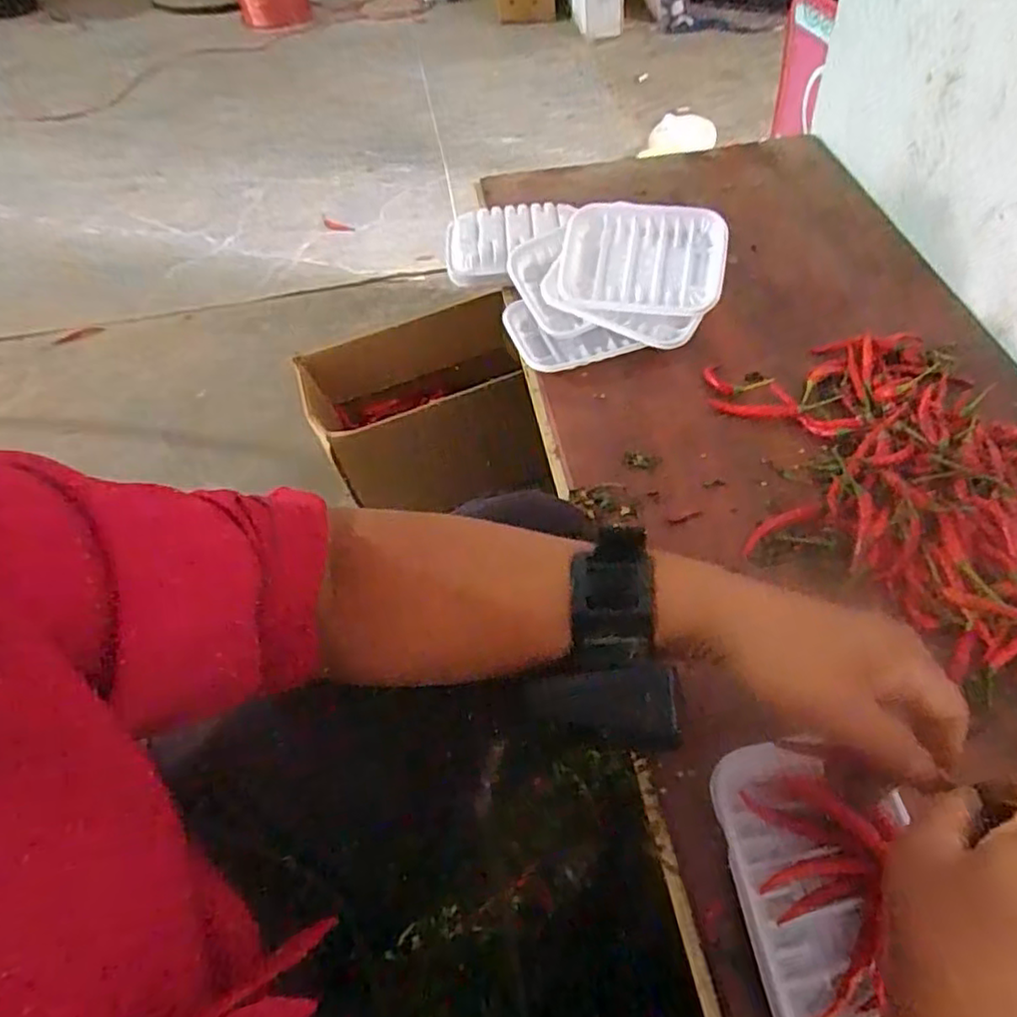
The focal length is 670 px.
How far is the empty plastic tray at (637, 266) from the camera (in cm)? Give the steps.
Opposite edges: (556, 260), (725, 266)
Actual size: about 14.4 cm
Apparent size = sqrt((725 - 556)^2 + (266 - 260)^2) = 169 px
Depth = focal length * actual size / apparent size = 670 * 14.4 / 169 = 57.1 cm
